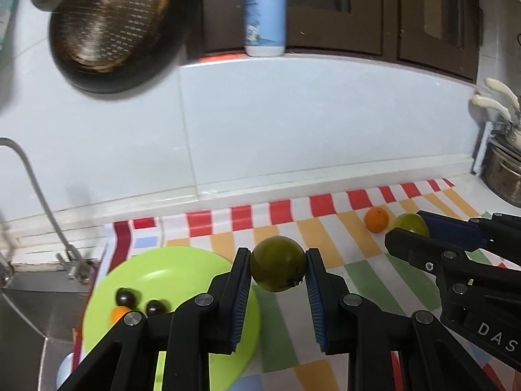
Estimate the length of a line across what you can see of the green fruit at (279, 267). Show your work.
Real size ≈ 2.6 cm
Endpoints: (267, 238), (288, 288)
Size in the image = √((288 - 267)² + (288 - 238)²) = 54 px
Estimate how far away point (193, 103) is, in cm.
30.4
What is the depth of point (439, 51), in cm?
40.9
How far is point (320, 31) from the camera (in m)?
0.349
